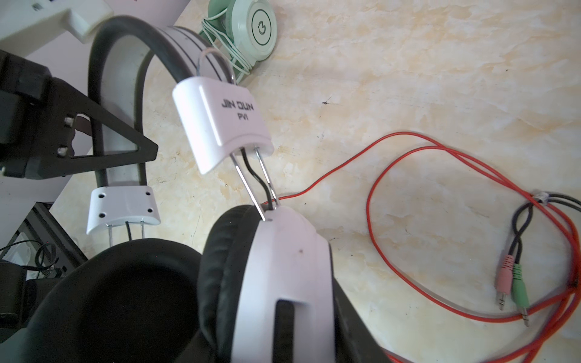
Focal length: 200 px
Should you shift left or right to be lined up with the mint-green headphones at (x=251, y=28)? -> left
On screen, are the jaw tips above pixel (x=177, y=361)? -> yes
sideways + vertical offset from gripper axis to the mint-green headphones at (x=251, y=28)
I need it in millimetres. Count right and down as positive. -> (-47, -137)
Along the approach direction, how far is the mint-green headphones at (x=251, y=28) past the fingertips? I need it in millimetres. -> 357
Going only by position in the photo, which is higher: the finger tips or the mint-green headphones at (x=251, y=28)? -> the mint-green headphones at (x=251, y=28)
